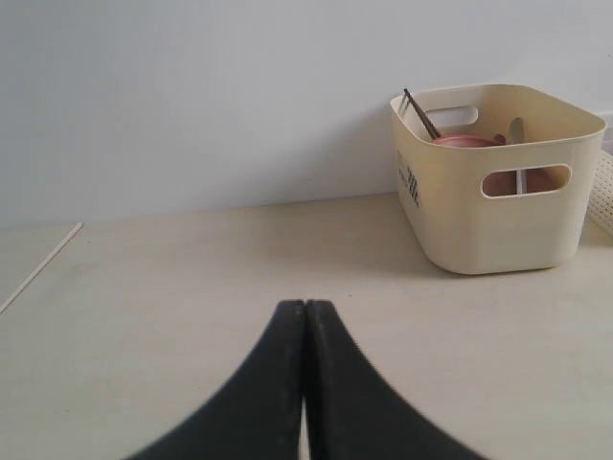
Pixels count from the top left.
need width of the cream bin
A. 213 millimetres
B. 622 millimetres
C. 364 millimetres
A.

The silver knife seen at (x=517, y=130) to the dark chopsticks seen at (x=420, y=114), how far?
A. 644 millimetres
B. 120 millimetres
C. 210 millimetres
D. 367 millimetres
B.

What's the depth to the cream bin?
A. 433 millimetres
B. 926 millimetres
A.

